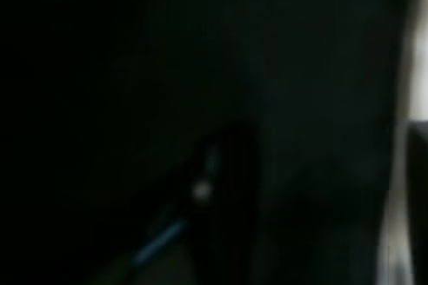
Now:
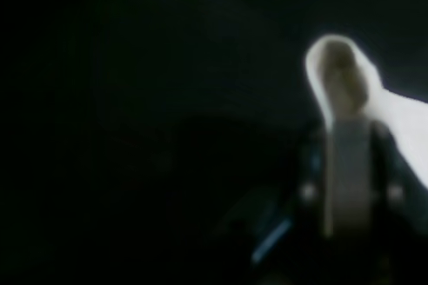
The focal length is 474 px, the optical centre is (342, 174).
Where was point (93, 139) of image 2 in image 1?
[243, 68]
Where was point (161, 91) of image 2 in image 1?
[309, 17]
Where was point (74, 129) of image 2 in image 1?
[226, 59]
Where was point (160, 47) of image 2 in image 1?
out of view
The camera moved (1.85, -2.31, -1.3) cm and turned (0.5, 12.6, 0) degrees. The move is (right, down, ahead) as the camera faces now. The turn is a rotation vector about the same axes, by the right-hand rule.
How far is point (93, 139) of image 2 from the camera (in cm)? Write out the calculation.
In image 1: (243, 68)
Lens distortion: small
Corrected for the turn = (243, 68) rotated by (-0.5, -12.6, 0) degrees = (127, 65)
Disparity in y = 65 − 139 = -74 px
Pixels from centre = 65 − 174 = -109 px
Depth = (focal length × move down − pixels from centre × move ahead) ÷ disparity = (474 × (-2.31) − (-109) × (-1.3)) ÷ (-74) = (-1094.94 − 141.7) ÷ (-74) = -1236.64 ÷ (-74) = 16.7 cm
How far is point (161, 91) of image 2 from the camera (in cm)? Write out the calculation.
In image 1: (309, 17)
Lens distortion: small
Corrected for the turn = (309, 17) rotated by (-0.5, -12.6, 0) degrees = (201, 15)
Disparity in y = 15 − 91 = -76 px
Pixels from centre = 15 − 174 = -159 px
Depth = (focal length × move down − pixels from centre × move ahead) ÷ disparity = (474 × (-2.31) − (-159) × (-1.3)) ÷ (-76) = (-1094.94 − 206.7) ÷ (-76) = -1301.64 ÷ (-76) = 17.1 cm
